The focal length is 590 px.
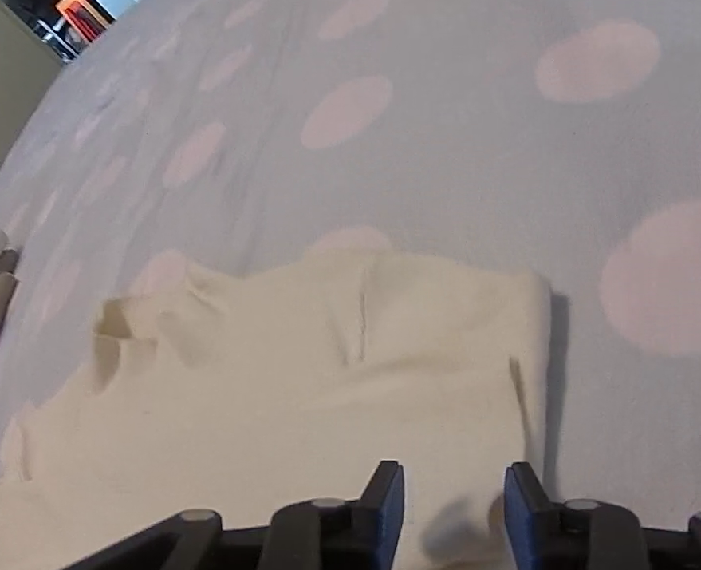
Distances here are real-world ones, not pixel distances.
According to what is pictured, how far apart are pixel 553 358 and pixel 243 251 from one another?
0.733 feet

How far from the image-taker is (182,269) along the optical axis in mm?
412

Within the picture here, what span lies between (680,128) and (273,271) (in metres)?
0.221

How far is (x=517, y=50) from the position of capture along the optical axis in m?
0.334

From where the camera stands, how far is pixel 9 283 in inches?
25.54

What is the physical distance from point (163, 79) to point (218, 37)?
3.70 inches

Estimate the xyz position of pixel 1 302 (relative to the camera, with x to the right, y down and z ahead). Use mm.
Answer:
(-424, 12, 629)

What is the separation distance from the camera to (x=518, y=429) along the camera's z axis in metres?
0.190

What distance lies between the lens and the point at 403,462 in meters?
0.214

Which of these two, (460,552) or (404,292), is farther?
(404,292)

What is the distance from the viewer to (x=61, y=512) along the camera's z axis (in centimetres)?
34.5

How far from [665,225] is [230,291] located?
235mm

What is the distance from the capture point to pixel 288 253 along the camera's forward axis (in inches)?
13.67

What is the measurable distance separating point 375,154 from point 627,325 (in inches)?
7.76

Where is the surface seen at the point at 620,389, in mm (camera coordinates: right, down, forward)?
(94, 36, 191)

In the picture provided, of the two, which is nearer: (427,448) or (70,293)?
(427,448)

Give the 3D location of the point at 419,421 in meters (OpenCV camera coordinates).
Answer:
(0.025, 0.052, 0.220)

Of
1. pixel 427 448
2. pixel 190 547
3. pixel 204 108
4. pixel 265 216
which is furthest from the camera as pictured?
pixel 204 108

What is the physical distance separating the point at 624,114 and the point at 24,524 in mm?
456

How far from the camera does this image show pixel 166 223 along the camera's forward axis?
0.469 metres

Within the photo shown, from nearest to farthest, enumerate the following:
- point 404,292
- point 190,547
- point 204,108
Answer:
point 190,547 → point 404,292 → point 204,108

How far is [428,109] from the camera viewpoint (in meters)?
0.348

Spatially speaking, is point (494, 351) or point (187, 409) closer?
point (494, 351)
